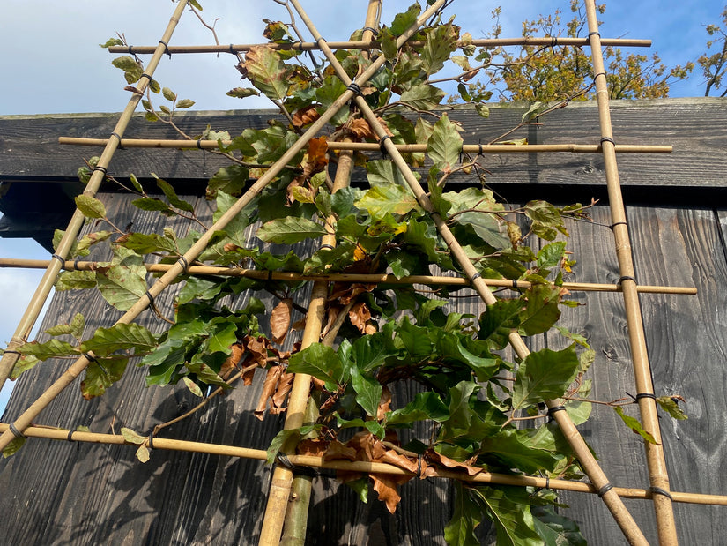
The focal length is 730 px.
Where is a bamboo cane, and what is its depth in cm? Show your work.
Pixel: (402, 145)
Endpoints: (58, 141), (671, 150)
Size in the image = √((671 − 58)² + (150 − 141)²) = 613 px
Actual size ≈ 75.5 cm
Depth = focal length × actual size ÷ size in the image = 730 × 75.5 ÷ 613 = 89.9 cm
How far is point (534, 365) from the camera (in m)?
0.673
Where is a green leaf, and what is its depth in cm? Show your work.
Pixel: (121, 340)
Endpoints: (81, 343), (155, 338)
Size in the image = √((155 − 81)² + (343 − 338)²) = 74 px
Actual size ≈ 7.7 cm
Depth = focal length × actual size ÷ size in the image = 730 × 7.7 ÷ 74 = 76.0 cm
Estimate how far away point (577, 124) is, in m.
1.026
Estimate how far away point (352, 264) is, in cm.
80.6
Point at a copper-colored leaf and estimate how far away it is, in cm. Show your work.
Pixel: (268, 390)
Endpoints: (257, 417), (278, 366)
Size in the image = √((278 − 257)² + (417 − 366)²) = 55 px
Actual size ≈ 5.8 cm
Depth = focal length × actual size ÷ size in the image = 730 × 5.8 ÷ 55 = 77.0 cm
